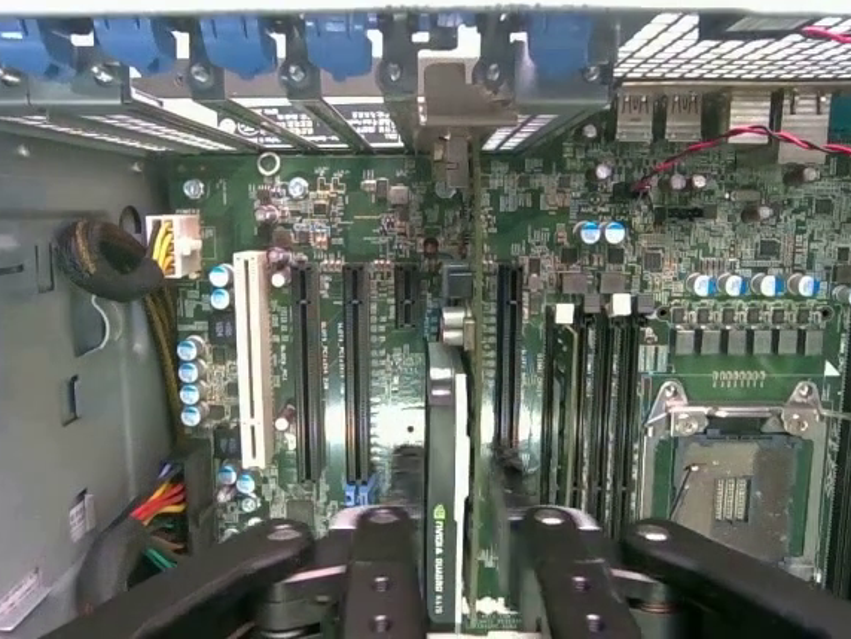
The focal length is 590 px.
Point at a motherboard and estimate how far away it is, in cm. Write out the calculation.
Pixel: (389, 322)
Opposite edges: (186, 406), (847, 354)
Size in the image = sqrt((847 - 186)^2 + (406 - 354)^2) = 663 px
True size: about 27.0 cm
Distance = focal length * true size / size in the image = 590 * 27.0 / 663 = 24.0 cm
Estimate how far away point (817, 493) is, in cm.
24.3
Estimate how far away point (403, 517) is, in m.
0.109
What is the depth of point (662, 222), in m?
0.229
